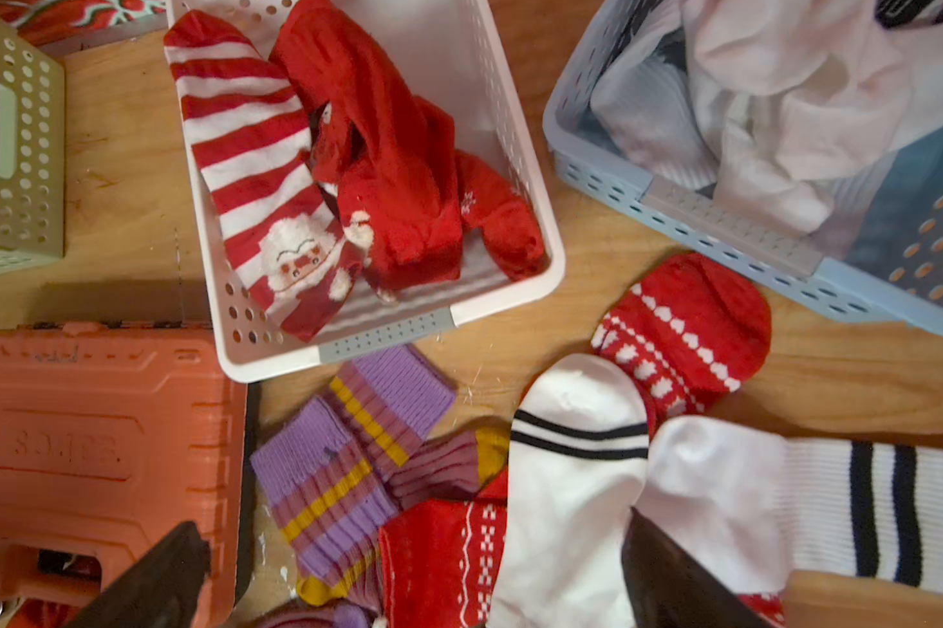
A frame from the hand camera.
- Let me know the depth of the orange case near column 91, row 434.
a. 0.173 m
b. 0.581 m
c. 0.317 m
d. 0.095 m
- c
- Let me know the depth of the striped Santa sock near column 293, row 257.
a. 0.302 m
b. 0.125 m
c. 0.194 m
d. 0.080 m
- a
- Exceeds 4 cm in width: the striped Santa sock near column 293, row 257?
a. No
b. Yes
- b
